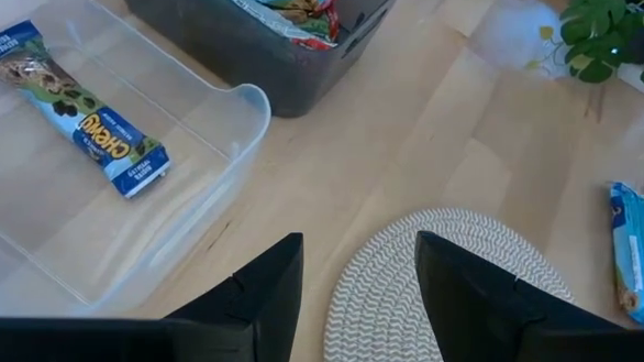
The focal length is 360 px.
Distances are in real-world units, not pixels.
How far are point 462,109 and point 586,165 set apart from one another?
133mm

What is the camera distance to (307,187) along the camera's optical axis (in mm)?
255

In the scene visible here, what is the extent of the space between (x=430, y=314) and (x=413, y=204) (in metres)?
0.186

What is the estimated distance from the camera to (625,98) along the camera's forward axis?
0.399m

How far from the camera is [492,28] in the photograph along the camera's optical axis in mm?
391

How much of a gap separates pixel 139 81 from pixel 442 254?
25.0 cm

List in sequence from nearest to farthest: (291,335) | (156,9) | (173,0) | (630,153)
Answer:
(291,335) < (173,0) < (156,9) < (630,153)

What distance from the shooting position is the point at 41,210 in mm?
203

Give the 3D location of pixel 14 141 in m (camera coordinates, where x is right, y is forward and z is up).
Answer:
(-0.191, 0.215, 0.025)

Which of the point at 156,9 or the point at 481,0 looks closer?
the point at 156,9

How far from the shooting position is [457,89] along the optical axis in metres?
0.337

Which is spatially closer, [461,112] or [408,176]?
[408,176]

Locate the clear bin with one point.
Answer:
[213, 149]

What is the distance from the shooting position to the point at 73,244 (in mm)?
200

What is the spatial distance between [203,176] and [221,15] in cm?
10.2

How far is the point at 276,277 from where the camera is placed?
75 mm

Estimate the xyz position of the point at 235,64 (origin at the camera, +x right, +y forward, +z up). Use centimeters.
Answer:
(-6.1, 25.0, 8.2)

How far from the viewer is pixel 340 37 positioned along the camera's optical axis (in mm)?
303
